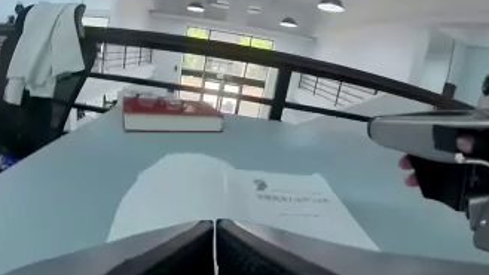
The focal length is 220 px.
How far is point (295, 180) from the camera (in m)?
0.393
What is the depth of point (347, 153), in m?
0.598
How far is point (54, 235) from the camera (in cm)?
20.1
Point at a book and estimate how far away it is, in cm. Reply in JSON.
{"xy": [143, 112], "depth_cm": 54.6}
